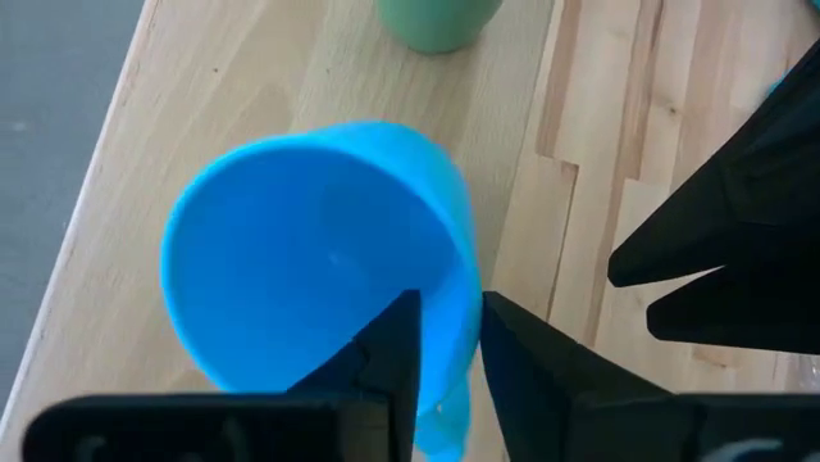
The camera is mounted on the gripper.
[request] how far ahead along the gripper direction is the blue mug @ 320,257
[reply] About 4.3cm along the axis.
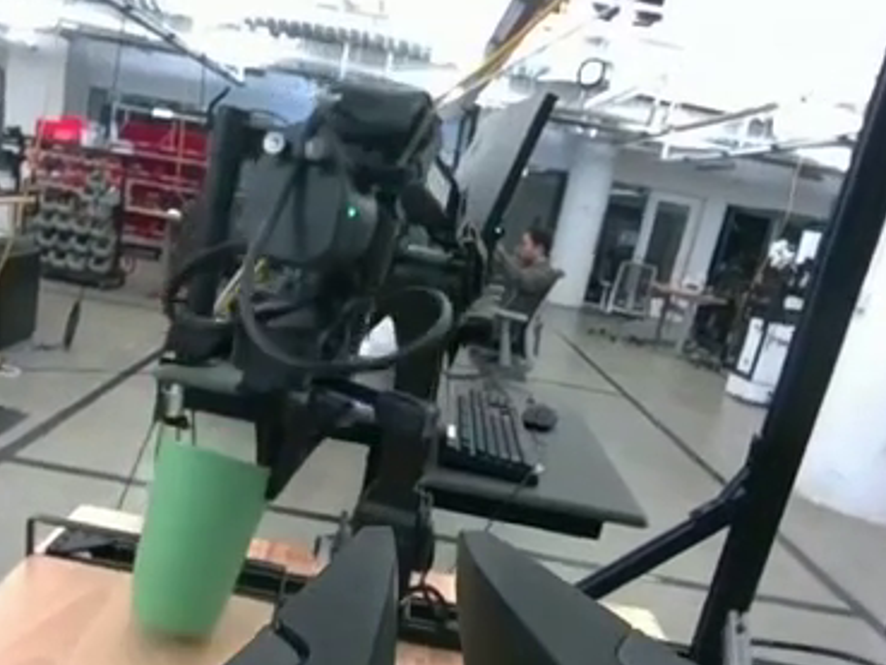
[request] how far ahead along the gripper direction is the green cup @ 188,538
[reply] About 36.3cm along the axis.
